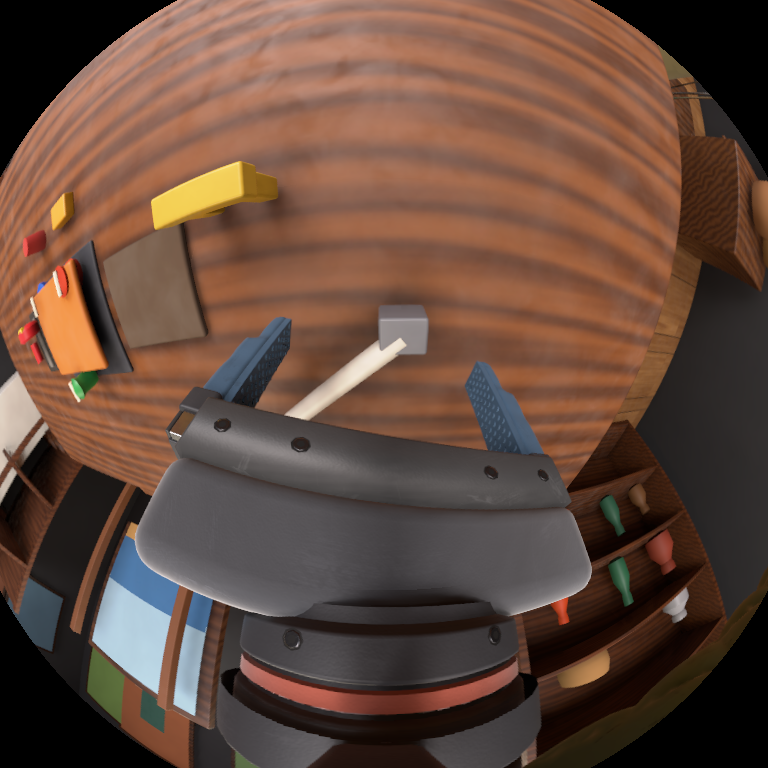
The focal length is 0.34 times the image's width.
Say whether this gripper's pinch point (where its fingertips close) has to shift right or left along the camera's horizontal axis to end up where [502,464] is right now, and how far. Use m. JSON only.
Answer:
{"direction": "right", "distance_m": 0.034}

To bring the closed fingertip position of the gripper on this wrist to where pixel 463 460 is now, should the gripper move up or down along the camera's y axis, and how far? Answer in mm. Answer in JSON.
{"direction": "down", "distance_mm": 39}

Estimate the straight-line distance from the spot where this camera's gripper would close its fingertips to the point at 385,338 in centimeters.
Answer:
1.1

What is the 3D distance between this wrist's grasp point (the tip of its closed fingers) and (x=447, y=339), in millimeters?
67

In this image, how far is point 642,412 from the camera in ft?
4.493

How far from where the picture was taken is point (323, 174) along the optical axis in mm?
125

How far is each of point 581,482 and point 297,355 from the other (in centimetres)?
206.7

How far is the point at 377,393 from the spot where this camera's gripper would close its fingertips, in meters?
0.078

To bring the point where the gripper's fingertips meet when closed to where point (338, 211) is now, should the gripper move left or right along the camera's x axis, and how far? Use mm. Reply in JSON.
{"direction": "left", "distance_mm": 29}

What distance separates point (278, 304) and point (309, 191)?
0.084 meters

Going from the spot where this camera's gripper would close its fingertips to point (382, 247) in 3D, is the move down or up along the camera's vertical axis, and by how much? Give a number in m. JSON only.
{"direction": "up", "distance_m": 0.071}

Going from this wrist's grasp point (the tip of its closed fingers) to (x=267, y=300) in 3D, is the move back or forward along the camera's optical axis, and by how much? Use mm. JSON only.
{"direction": "forward", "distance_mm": 23}

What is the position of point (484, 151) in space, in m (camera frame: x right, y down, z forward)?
(0.064, -0.149, 0.113)

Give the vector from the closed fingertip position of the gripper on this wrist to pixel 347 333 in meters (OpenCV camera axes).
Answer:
(-0.027, -0.020, 0.040)

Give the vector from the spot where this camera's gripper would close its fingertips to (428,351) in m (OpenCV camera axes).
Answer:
(0.034, -0.007, 0.049)

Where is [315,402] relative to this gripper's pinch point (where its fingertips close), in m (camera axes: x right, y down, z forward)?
(-0.050, 0.031, 0.033)

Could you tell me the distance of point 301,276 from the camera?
6.52 inches

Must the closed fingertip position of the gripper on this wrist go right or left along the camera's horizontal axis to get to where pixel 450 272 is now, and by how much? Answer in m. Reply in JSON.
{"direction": "right", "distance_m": 0.045}

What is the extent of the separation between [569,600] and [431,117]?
1.791 m

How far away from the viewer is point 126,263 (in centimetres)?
13.3
